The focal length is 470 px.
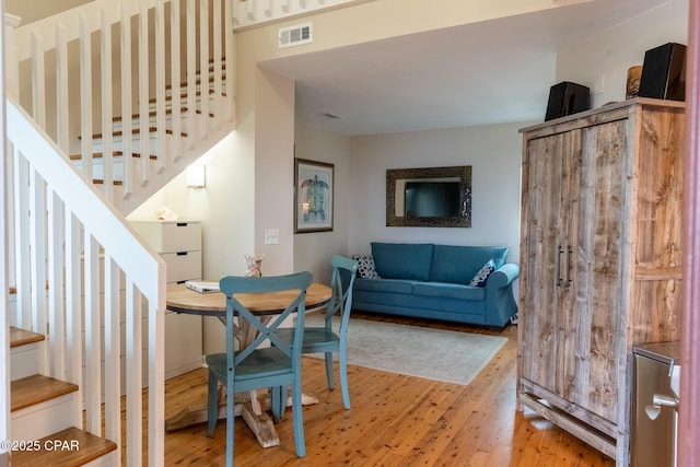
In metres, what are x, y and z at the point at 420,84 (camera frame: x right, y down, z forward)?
(0.61, -1.29, 4.11)

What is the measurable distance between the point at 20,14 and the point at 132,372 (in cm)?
303

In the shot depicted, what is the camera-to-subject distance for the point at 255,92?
3.64 meters

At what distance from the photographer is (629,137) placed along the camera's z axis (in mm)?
2254

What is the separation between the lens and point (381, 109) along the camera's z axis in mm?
5090

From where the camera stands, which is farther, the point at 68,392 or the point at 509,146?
the point at 509,146

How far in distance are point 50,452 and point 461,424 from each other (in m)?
2.15

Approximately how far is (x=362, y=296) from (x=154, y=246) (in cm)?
295

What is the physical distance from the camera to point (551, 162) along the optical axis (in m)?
2.79

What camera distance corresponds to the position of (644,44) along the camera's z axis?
2668 mm

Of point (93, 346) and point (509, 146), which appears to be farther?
point (509, 146)

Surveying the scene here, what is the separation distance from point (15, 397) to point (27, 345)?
0.25 meters

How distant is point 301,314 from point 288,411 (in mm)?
951

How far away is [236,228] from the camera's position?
12.3 ft

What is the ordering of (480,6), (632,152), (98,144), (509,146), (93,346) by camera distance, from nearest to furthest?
1. (93,346)
2. (632,152)
3. (480,6)
4. (98,144)
5. (509,146)

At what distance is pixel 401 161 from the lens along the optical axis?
6.44 m

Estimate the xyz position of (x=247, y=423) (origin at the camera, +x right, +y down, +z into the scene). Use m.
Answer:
(-0.60, 1.12, 2.80)

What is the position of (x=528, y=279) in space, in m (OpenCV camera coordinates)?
(1.13, 0.29, 2.99)

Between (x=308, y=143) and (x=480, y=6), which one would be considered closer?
(x=480, y=6)

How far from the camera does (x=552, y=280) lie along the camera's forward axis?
9.07 feet

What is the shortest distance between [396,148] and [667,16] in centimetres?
408

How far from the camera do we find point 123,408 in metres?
3.07

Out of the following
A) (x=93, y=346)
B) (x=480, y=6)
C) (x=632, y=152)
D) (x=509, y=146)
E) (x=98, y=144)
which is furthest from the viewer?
(x=509, y=146)
